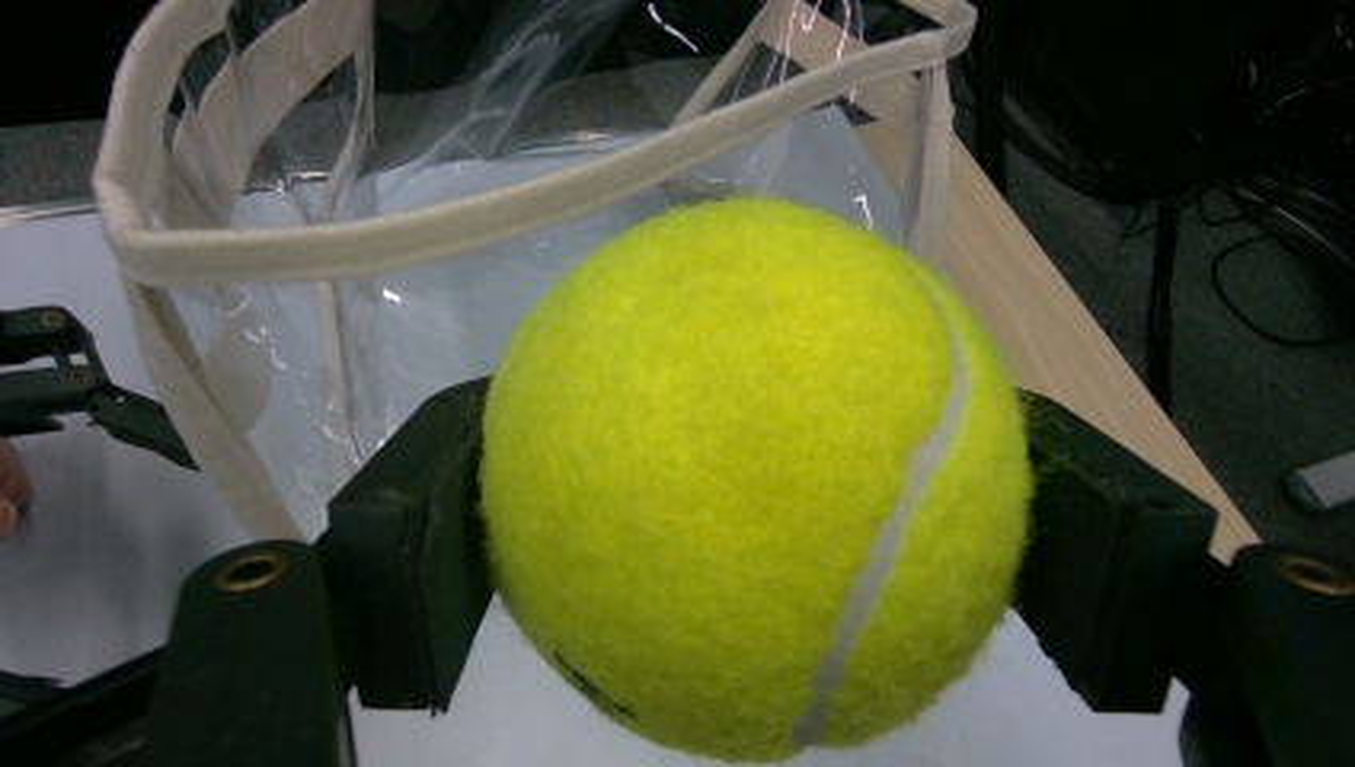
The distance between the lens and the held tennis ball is 4.9 cm.
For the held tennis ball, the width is 5.0 cm.
